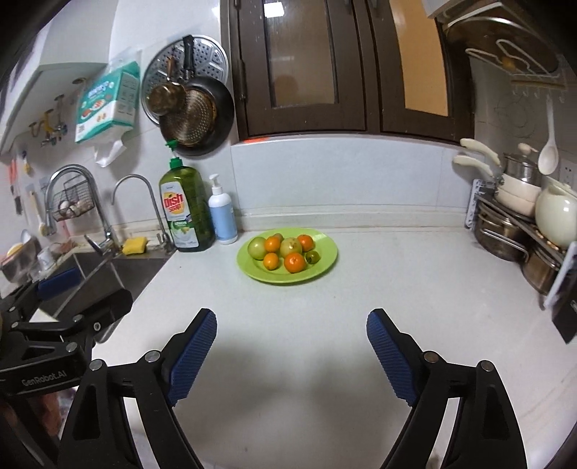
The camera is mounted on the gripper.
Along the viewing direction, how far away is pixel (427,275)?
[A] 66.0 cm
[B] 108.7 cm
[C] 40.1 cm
C
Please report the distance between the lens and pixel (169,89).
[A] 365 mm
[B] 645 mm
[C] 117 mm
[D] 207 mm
A
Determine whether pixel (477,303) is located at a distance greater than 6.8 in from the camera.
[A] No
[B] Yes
B
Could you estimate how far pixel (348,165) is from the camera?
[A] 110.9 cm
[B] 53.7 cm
B
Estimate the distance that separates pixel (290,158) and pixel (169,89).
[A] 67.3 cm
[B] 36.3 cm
B
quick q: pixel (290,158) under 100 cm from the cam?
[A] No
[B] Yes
B
